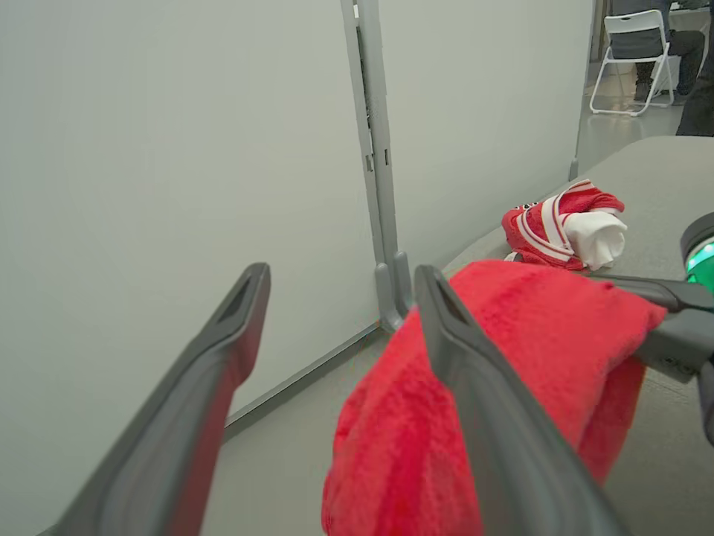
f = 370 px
In this image, the depth of the white folding chair at (633, 53) is roughly 259.2 centimeters.
A straight line from the surface at (541, 334) to the white folding chair at (633, 53) would be 349.7 centimeters long.
From where the picture was taken, the surface at (1, 103) is about 37.7 centimeters away.
The surface at (379, 192) and the surface at (541, 334) differ in depth, and the closer of them is the surface at (541, 334).
The surface at (285, 444) appears at a camera distance of 75.7 centimeters.
Seen from the camera, the surface at (12, 120) lies at a depth of 38.9 centimeters.
